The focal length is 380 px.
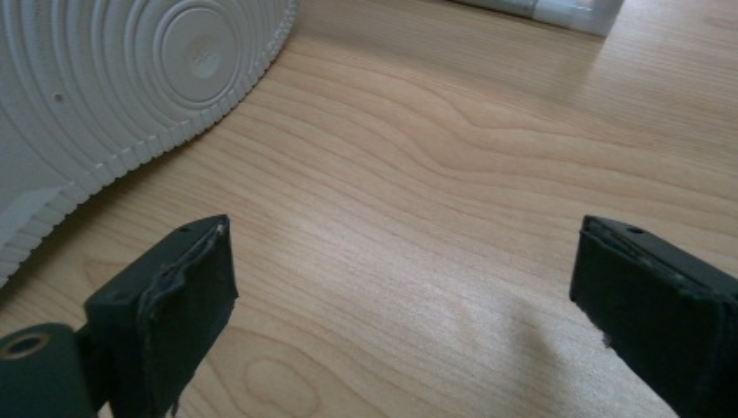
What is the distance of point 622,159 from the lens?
0.142m

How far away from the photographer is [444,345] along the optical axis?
11.4cm

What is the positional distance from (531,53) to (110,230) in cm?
19.8

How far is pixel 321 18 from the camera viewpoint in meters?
0.207

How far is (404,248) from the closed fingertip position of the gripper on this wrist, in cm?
2.1

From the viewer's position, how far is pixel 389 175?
0.148 meters

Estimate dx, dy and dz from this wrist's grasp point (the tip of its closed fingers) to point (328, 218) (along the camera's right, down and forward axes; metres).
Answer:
(-0.024, -0.003, 0.029)

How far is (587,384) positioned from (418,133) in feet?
0.342

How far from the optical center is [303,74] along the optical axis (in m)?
0.184

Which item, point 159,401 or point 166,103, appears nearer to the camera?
point 159,401

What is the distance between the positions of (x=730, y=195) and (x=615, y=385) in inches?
3.24

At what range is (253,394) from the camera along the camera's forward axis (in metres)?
0.112

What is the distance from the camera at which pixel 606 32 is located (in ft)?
0.576

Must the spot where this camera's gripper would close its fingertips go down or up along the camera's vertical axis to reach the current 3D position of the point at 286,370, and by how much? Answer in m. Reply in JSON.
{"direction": "down", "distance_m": 0.043}

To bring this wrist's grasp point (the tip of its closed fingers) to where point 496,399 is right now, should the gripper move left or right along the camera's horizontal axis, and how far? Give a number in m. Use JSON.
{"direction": "right", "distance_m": 0.027}

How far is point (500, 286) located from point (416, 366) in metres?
0.037

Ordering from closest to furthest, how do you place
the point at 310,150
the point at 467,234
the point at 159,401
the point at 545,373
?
the point at 159,401
the point at 545,373
the point at 467,234
the point at 310,150

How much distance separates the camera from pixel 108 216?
15.1cm

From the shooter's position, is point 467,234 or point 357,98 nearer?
point 467,234

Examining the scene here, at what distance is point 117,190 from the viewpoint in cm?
15.7

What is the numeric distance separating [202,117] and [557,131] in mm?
148

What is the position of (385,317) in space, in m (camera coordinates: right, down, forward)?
(0.005, 0.035, 0.120)

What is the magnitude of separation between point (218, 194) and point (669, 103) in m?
0.187

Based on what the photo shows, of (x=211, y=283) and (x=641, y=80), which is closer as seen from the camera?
(x=211, y=283)

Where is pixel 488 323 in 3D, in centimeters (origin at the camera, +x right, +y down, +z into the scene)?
(3.7, 3.5, 11.6)

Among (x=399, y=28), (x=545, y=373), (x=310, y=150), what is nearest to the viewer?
(x=545, y=373)

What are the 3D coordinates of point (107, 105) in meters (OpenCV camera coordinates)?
(-0.088, -0.035, 0.127)
